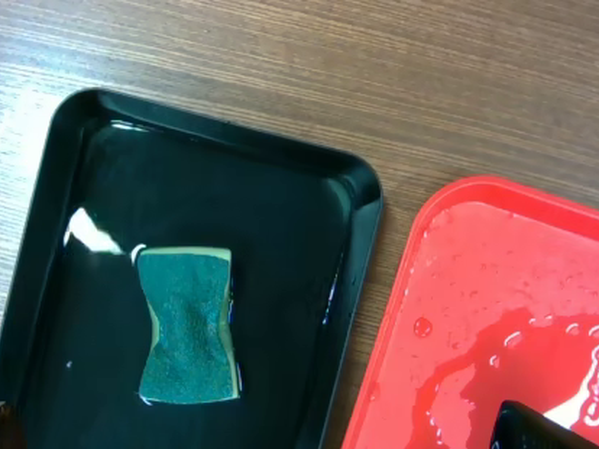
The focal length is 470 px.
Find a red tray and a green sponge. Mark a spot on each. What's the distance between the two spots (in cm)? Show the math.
Red tray: pixel (553, 313), depth ≈ 30.6 cm
Green sponge: pixel (190, 371), depth ≈ 27.0 cm
Offset in the image plane ≈ 23.5 cm
Depth offset = 30.6 - 27.0 = 3.6 cm
Total distance = √(offset in the image plane² + depth offset²) = √(23.5² + 3.6²) = 23.8 cm
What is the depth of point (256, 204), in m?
0.297
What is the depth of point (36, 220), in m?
0.264
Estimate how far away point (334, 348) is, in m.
0.292
